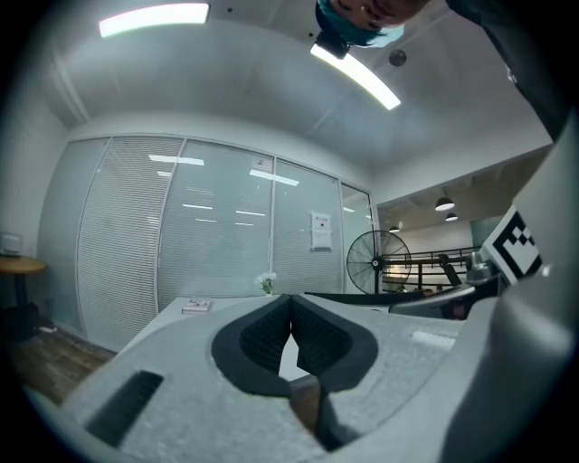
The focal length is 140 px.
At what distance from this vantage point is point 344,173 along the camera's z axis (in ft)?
7.306

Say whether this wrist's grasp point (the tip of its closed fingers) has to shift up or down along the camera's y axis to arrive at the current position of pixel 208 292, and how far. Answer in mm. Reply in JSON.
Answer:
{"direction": "down", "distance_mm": 504}

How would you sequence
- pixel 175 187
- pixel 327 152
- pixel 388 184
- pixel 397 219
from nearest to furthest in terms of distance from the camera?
pixel 175 187, pixel 327 152, pixel 388 184, pixel 397 219

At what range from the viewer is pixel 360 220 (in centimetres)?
233.7

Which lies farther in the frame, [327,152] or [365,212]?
[365,212]

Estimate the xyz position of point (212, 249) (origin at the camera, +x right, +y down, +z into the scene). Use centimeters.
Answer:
(-71.8, 16.7, 114.4)

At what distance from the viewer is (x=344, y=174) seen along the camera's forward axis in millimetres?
2211

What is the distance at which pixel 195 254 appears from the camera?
1068 millimetres

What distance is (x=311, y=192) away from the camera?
5.904 feet

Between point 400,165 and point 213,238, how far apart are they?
10.921 ft

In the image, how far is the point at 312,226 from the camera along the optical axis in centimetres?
170.5

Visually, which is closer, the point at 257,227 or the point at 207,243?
the point at 207,243

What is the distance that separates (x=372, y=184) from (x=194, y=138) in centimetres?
321.9

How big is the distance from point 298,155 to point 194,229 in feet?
5.233

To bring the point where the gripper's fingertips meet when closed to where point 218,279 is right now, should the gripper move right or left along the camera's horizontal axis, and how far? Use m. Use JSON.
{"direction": "left", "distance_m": 0.668}

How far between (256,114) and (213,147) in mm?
903

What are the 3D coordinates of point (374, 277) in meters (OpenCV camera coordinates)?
(1.043, 0.581, 1.509)

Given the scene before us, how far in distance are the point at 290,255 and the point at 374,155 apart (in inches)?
108.49

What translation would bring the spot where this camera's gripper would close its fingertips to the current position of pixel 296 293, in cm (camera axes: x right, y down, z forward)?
(5.5, 65.7, 135.6)

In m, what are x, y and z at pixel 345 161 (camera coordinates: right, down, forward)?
(1.024, -1.312, 2.310)

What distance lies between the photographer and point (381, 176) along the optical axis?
2.493 m

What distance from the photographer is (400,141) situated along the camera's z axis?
1.940 metres

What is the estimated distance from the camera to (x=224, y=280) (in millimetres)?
1149

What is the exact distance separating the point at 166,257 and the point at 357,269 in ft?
6.659

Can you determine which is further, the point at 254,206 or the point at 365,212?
the point at 365,212

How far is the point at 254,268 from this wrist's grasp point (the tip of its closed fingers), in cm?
128.1

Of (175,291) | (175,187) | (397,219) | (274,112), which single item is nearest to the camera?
(175,291)
